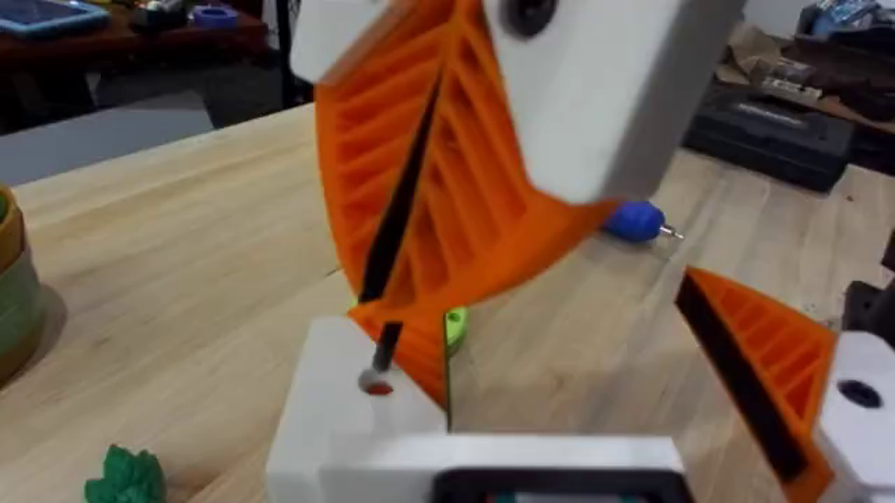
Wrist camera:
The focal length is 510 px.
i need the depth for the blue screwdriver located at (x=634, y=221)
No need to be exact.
Approx. 52 cm
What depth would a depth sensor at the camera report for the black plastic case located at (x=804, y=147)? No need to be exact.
Approx. 69 cm
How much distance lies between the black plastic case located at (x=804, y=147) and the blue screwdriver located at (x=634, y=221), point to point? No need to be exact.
Approx. 36 cm
